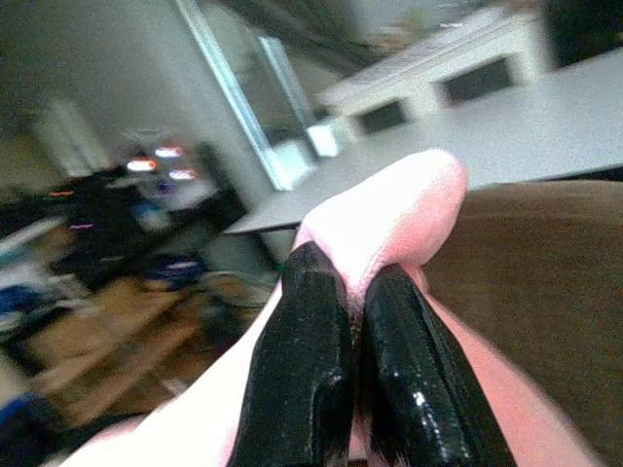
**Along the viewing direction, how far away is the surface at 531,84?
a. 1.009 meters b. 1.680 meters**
a

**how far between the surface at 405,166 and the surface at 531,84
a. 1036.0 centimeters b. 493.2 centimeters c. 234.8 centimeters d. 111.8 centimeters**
d

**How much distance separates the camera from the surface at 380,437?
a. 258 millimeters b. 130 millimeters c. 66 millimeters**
c

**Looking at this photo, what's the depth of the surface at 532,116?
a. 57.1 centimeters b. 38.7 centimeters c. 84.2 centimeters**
c

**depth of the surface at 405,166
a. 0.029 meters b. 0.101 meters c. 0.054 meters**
b

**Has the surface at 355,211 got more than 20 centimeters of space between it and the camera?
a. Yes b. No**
b

